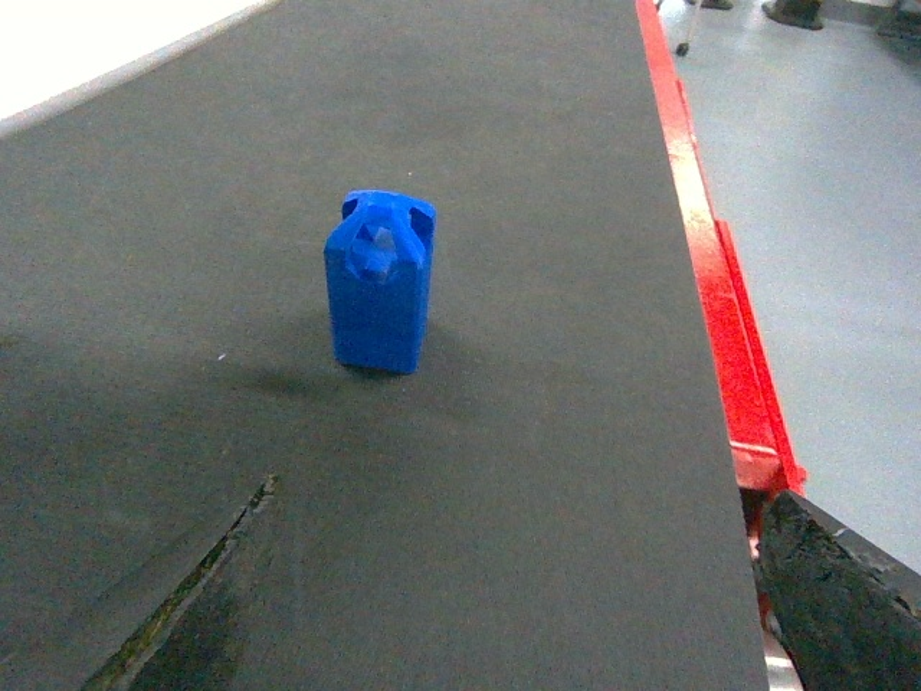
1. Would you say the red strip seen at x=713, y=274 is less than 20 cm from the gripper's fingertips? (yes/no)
No
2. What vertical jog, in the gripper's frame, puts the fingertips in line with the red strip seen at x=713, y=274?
Down 8.8 cm
